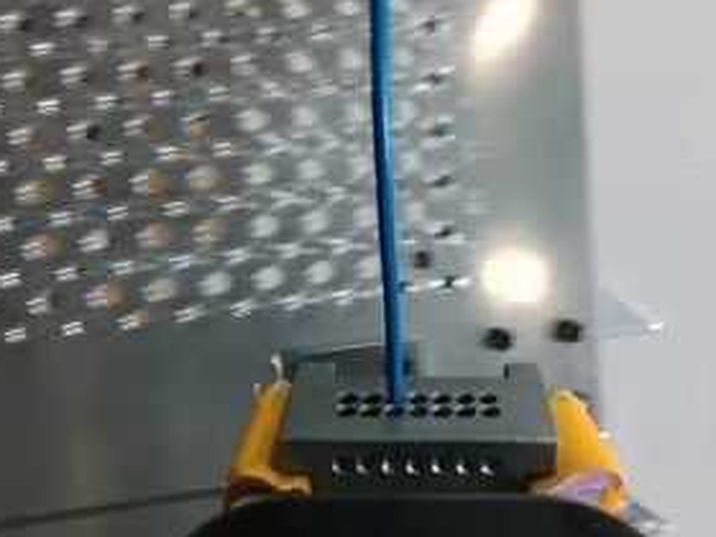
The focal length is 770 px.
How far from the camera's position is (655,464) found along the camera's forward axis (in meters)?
0.355

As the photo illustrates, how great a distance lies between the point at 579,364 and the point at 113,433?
18.5 centimetres

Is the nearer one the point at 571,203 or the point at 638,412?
the point at 571,203

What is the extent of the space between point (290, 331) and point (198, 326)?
3.5 cm

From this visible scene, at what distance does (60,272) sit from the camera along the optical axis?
0.292 meters

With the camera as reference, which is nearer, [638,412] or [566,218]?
[566,218]

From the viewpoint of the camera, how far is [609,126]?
339mm

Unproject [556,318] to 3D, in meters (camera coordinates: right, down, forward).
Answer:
(0.081, 0.020, 0.310)

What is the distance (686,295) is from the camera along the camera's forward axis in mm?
349

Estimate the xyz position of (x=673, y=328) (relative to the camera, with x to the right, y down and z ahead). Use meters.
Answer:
(0.147, 0.028, 0.350)

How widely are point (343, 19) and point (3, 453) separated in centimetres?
20.5

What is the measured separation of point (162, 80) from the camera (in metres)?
0.294

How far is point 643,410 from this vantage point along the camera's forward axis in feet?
1.156

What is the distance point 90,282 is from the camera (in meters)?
0.292

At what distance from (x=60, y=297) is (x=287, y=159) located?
9.8 centimetres

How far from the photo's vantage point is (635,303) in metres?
0.346
